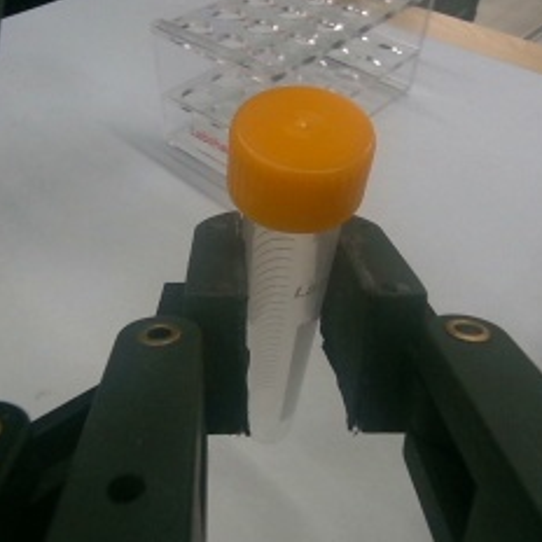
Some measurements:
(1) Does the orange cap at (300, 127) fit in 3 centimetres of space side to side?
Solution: yes
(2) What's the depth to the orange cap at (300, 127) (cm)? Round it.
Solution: 7 centimetres
